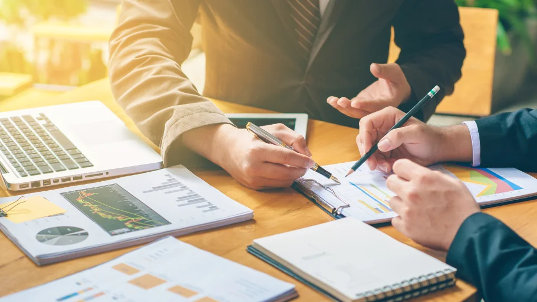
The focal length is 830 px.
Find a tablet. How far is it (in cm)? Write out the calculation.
Position in the image: (272, 119)
Edge pixels: (225, 114), (307, 122)
Size in the image = √((307 − 225)² + (122 − 114)²) = 82 px
Physical size ≈ 13.1 cm
Distance = focal length × physical size ÷ size in the image = 830 × 13.1 ÷ 82 = 132.6 cm
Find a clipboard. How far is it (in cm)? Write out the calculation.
Position in the image: (328, 204)
Edge pixels: (293, 183), (390, 224)
Size in the image = √((390 − 293)² + (224 − 183)²) = 105 px
Physical size ≈ 13.5 cm
Distance = focal length × physical size ÷ size in the image = 830 × 13.5 ÷ 105 = 106.7 cm
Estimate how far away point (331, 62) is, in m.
1.500
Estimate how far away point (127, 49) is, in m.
1.302
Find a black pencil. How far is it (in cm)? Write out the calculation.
Position in the image: (394, 127)
Edge pixels: (346, 175), (439, 87)
Size in the image = √((439 − 346)² + (175 − 87)²) = 128 px
Physical size ≈ 18.0 cm
Distance = focal length × physical size ÷ size in the image = 830 × 18.0 ÷ 128 = 116.7 cm
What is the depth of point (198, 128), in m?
1.156
